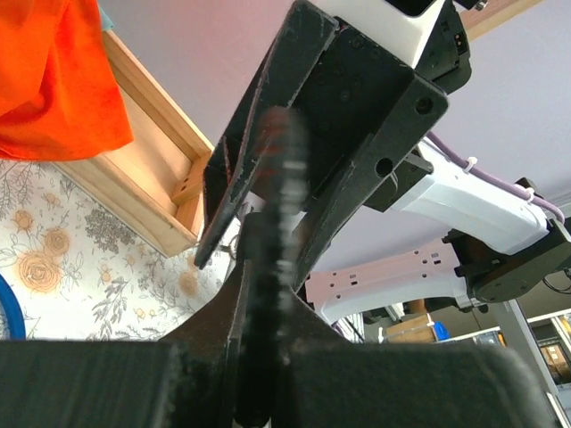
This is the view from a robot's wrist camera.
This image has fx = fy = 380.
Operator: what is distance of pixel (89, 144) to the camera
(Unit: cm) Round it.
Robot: 42 centimeters.
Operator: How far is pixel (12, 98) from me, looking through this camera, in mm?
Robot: 319 millimeters.
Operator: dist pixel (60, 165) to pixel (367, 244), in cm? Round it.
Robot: 67 centimeters.
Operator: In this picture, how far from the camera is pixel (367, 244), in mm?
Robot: 910 millimeters.
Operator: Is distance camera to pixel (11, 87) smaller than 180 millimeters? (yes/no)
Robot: No.
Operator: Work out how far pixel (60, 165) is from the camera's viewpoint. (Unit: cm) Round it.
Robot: 43 centimeters.
